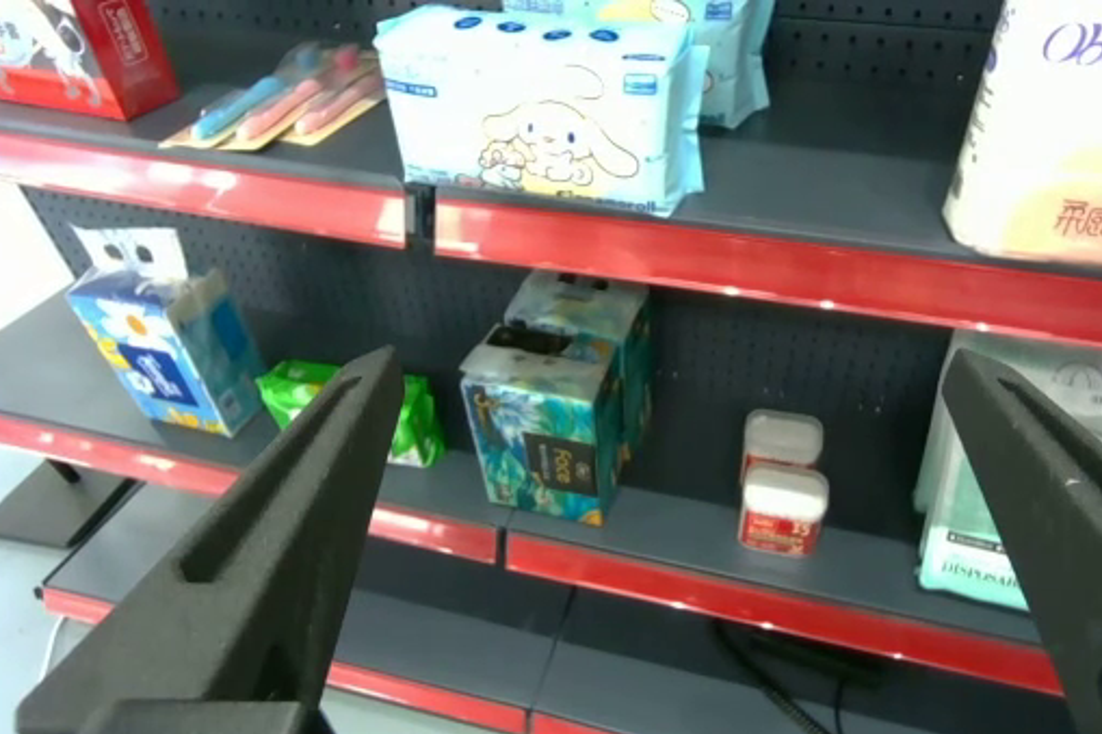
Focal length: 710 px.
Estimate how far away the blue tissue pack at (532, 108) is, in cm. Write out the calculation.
True span ≈ 20.4 cm
Opposite edges: (388, 95), (696, 123)
Span in the image = √((696 − 388)² + (123 − 95)²) = 309 px
Distance from the camera = focal length × true span ÷ span in the image = 710 × 20.4 ÷ 309 = 46.9 cm
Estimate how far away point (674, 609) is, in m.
1.07
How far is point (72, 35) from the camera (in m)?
0.55
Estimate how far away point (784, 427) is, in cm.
77.4
